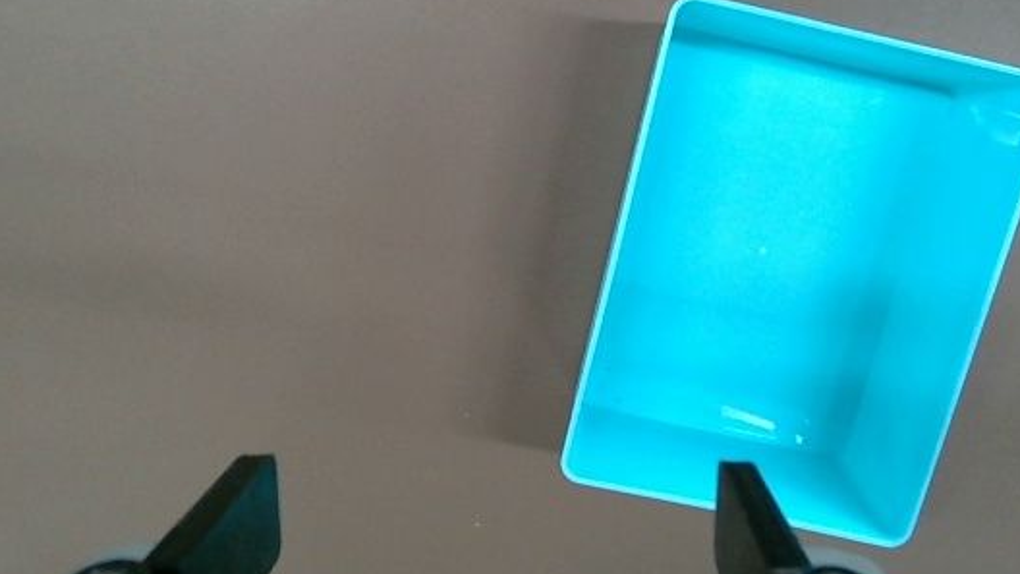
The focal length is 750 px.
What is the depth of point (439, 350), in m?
0.59
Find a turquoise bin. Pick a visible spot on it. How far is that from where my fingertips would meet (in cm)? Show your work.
Where the fingertips would meet: at (504, 478), depth ~ 16.4 cm
Turquoise bin: at (829, 182), depth ~ 55.7 cm
Ahead = object depth - fingertip depth = 55.7 - 16.4 = 39.3 cm
Right of the fingertips ~ 21.7 cm
Down from the fingertips ~ -7.7 cm
Total distance = sqrt(ahead**2 + right**2 + down**2) = sqrt(39.3**2 + 21.7**2 + (-7.7)**2) = 45.5 cm
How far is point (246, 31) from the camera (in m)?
0.55
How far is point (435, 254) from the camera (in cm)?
57.4
